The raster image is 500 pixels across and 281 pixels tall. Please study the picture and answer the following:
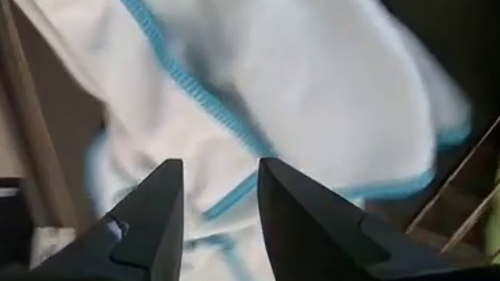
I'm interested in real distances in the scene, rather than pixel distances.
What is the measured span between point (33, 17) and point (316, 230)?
0.152 meters

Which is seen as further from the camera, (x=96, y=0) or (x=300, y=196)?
(x=96, y=0)

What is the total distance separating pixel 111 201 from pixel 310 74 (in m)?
0.115

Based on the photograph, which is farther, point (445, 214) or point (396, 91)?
point (445, 214)

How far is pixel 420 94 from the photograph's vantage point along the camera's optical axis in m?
0.167

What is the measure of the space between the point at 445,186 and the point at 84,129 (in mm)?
179

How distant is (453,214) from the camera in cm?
23.3

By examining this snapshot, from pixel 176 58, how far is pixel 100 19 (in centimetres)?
3.4

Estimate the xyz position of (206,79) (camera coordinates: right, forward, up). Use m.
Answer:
(-0.019, 0.185, 0.026)

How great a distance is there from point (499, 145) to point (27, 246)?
1.260ft

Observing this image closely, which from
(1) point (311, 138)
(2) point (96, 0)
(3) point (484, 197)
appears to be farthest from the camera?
(3) point (484, 197)

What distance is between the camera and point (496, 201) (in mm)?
222

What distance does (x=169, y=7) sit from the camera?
171 mm

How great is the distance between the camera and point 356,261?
0.065 meters

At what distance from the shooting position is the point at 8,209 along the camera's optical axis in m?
0.422

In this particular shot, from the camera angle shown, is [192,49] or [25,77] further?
[25,77]

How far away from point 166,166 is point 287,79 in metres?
0.087

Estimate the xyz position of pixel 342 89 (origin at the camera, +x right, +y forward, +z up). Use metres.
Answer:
(0.035, 0.175, 0.020)

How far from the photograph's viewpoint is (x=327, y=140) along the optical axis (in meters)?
0.184

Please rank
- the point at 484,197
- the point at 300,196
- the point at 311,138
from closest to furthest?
the point at 300,196
the point at 311,138
the point at 484,197

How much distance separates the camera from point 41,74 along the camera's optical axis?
0.203m

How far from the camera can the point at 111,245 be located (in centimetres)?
6.4

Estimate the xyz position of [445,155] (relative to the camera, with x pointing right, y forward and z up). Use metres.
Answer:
(0.088, 0.215, -0.006)
